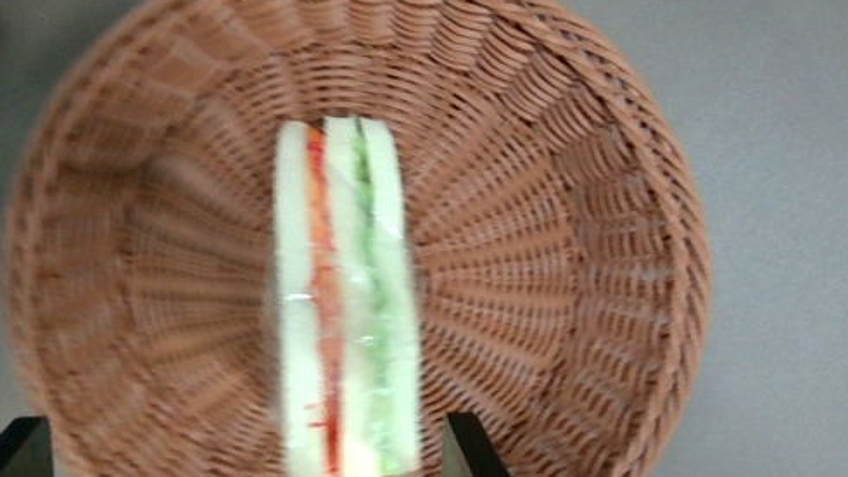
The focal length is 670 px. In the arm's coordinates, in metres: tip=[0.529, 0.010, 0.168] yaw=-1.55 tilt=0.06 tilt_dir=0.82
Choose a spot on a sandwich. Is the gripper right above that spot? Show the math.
Sandwich: at (342, 310)
Going straight down, the gripper lands at: (308, 334)
Error right in the image ≈ 0.012 m
Error up in the image ≈ 0.007 m
Image right, in the arm's axes = (cos(yaw), sin(yaw)) = (cos(-1.55), sin(-1.55)) = (0.021, -1.000)
Image up, in the arm's axes = (-sin(yaw), cos(yaw)) = (1.000, 0.021)
Move = error right × image right + error up × image up = 0.012 × (0.021, -1.000) + 0.007 × (1.000, 0.021) = (0.007, -0.012) m
Goal = tip + move = (0.529, 0.010) + (0.007, -0.012) = (0.536, -0.002) m
Length of the move = √(0.007² + (-0.012)²) = 0.014 m
Lined up (within 0.02 m)? 0.014 < 0.02, so yes
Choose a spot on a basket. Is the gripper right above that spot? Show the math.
Basket: at (556, 178)
Going straight down, the gripper lands at: (308, 334)
Error right in the image ≈ 0.108 m
Error up in the image ≈ 0.046 m
Image right, in the arm's axes = (cos(yaw), sin(yaw)) = (cos(-1.55), sin(-1.55)) = (0.021, -1.000)
Image up, in the arm's axes = (-sin(yaw), cos(yaw)) = (1.000, 0.021)
Move = error right × image right + error up × image up = 0.108 × (0.021, -1.000) + 0.046 × (1.000, 0.021) = (0.048, -0.107) m
Goal = tip + move = (0.529, 0.010) + (0.048, -0.107) = (0.577, -0.097) m
Length of the move = √(0.048² + (-0.107)²) = 0.117 m
Lined up (within 0.02 m)? 0.117 ≥ 0.02, so no
